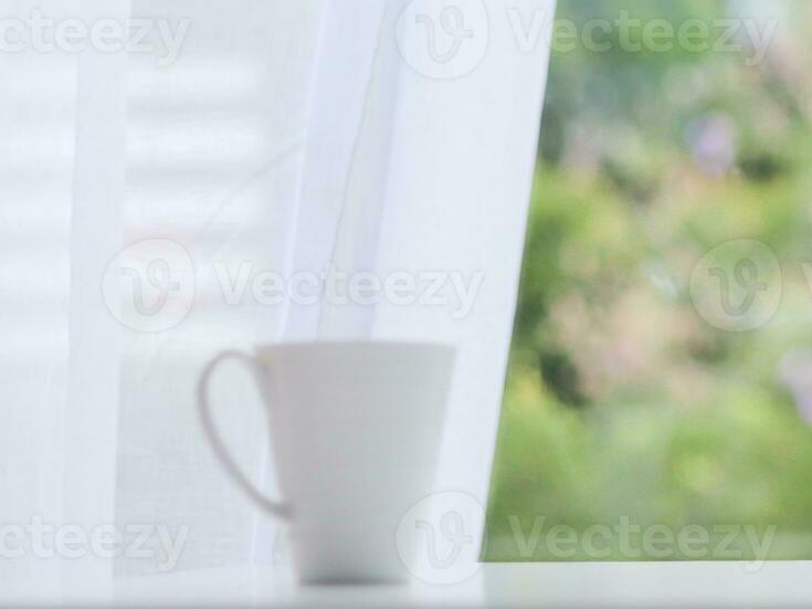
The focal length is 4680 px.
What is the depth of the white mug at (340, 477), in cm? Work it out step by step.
Endpoints: (195, 409), (447, 409)
Actual span ≈ 12.0 cm
Span in the image = 447 - 195 = 252 px
Depth = focal length · actual span / span in the image = 4680 · 12.0 / 252 = 222.9 cm
